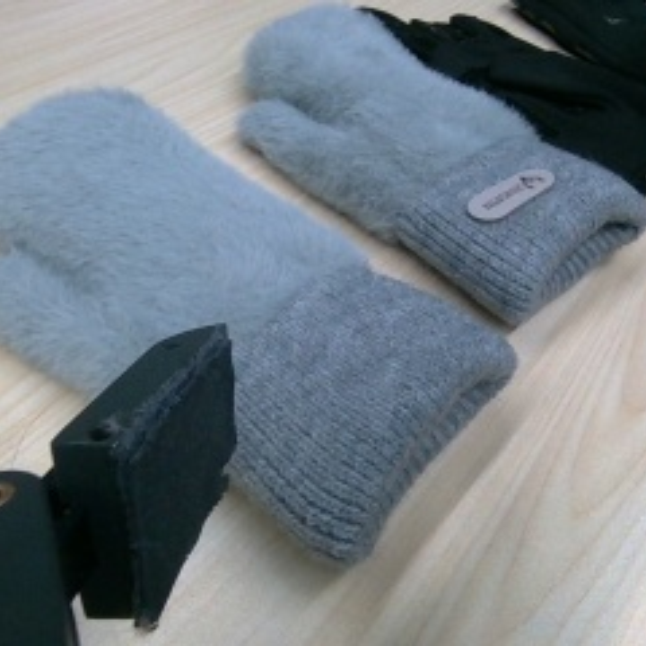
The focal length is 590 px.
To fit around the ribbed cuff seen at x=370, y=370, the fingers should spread 61 mm.
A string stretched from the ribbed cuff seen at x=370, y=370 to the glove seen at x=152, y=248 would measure 89 mm.
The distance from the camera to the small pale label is 207 mm.
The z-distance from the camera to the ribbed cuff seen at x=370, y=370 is 159 mm.
